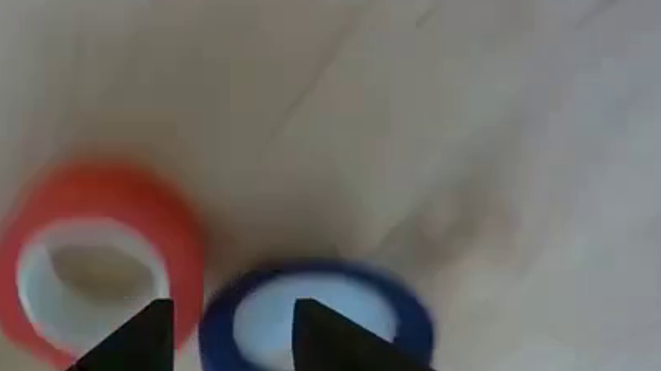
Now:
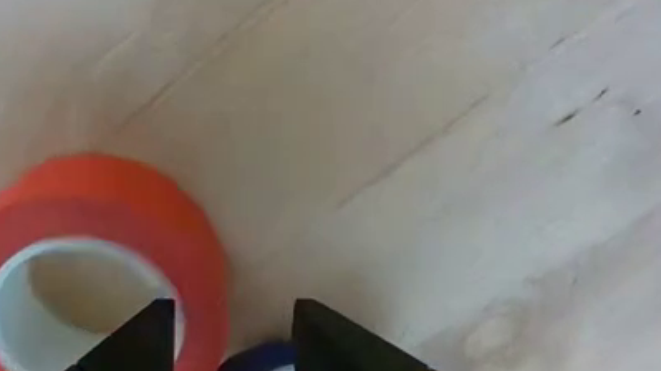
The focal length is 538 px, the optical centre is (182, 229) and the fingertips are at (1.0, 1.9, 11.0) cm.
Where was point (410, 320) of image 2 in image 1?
[368, 223]
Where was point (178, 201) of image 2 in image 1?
[153, 193]
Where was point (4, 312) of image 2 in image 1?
[34, 295]
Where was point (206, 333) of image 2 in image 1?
[191, 285]
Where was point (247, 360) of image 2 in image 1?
[231, 292]
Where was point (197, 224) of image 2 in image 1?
[173, 204]
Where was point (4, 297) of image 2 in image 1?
[32, 284]
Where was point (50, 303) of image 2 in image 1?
[70, 281]
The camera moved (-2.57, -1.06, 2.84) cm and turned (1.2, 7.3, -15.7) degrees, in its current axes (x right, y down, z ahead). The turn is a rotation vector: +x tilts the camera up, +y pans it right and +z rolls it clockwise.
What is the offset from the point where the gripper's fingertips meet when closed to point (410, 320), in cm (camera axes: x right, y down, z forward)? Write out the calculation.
Match in image 1: (368, 223)
Lens distortion: small
Without the rotation = (368, 223) rotated by (-1.2, -7.3, 15.7) degrees = (288, 274)
Shift in x = 288 - 410 = -122 px
Pixels from centre = 288 - 182 = 106 px
Depth = (focal length · move right - pixels from centre · move ahead) / shift = (538 · (-2.57) - 106 · 2.84) / (-122) = (-1382.66 - 301.04) / (-122) = -1683.7 / (-122) = 13.8 cm
Right of the camera = (x - centre x) · depth / focal length = (410 - 182) · 13.8 / 538 = 5.8 cm
Down from the camera = (y - centre y) · depth / focal length = (320 - 229) · 13.8 / 538 = 2.3 cm
Offset = (right, down, depth) - fingertips = (5.8, 2.3, 13.8) - (1.0, 1.9, 11.0) = (4.8, 0.4, 2.8) cm
If I closed now, would that point be between the fingertips? no
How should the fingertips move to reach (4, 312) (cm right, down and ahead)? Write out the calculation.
Match in image 1: (34, 295)
Lens distortion: small
Without the rotation = (34, 295) rotated by (-1.2, -7.3, 15.7) degrees = (-57, 255)
Shift in x = -57 - 4 = -61 px
Pixels from centre = -57 - 182 = -239 px
Depth = (focal length · move right - pixels from centre · move ahead) / shift = (538 · (-2.57) - (-239) · 2.84) / (-61) = (-1382.66 - (-678.76)) / (-61) = -703.9 / (-61) = 11.5 cm
Right of the camera = (x - centre x) · depth / focal length = (4 - 182) · 11.5 / 538 = -3.8 cm
Down from the camera = (y - centre y) · depth / focal length = (312 - 229) · 11.5 / 538 = 1.8 cm
Offset = (right, down, depth) - fingertips = (-3.8, 1.8, 11.5) - (1.0, 1.9, 11.0) = (-4.8, -0.1, 0.5) cm
If I closed now, would that point be between the fingertips? maybe
